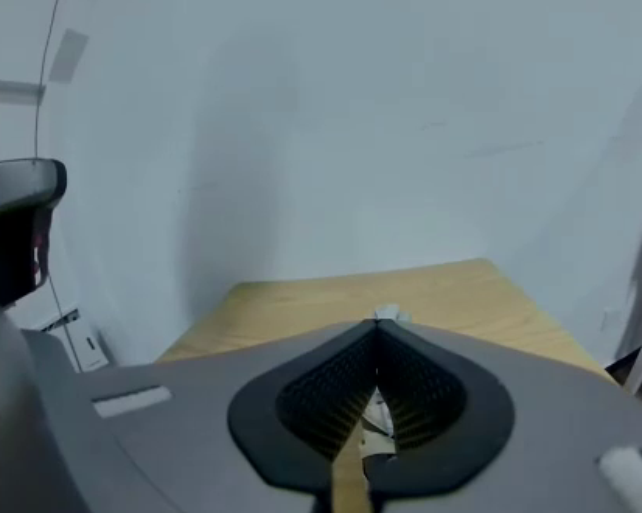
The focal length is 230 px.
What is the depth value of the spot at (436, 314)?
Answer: ~33.2 centimeters
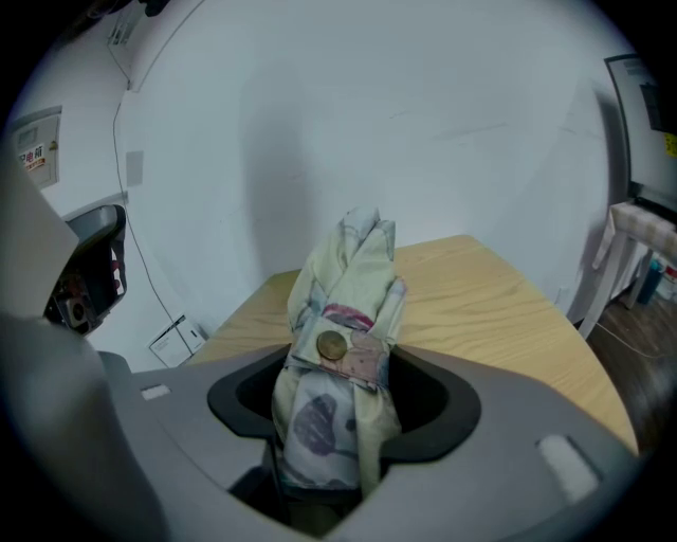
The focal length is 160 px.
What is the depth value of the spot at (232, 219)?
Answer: ~46.5 centimeters
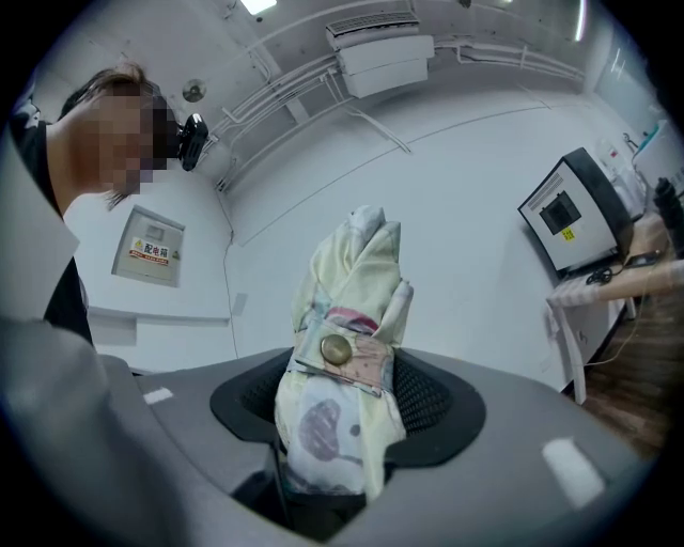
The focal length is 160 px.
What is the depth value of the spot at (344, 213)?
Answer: ~107.1 centimeters
